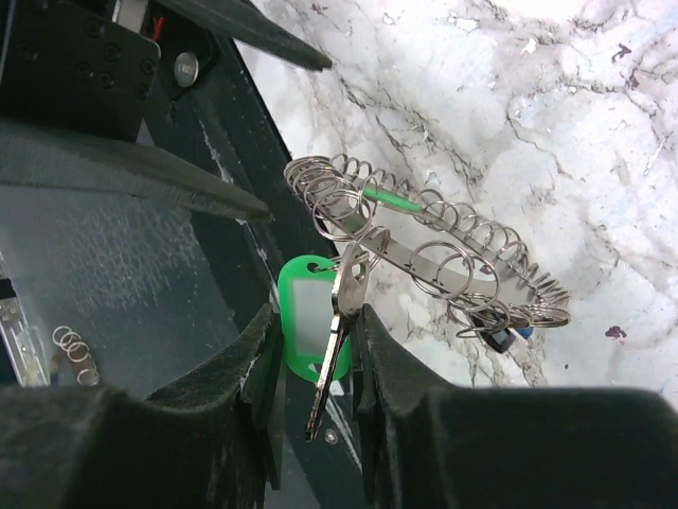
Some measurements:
1. If you measured from the camera, would the green-tagged key at pixel (331, 355) or the spot at (594, 116) be closer?
the green-tagged key at pixel (331, 355)
2. Which is the closer of the two, the spot at (63, 146) or the spot at (478, 30)?
the spot at (63, 146)
3. Taking 9cm as the threshold, is the spot at (603, 48) beyond it from the camera? Answer yes or no.
yes
4. How far back from the lens is the spot at (87, 345)?
approx. 51.1cm
5. From this vantage point, how far off is the spot at (339, 348)?
approx. 12.6cm
6. Work out how far the spot at (423, 479) is from the camera's viewpoint.
approx. 4.1cm
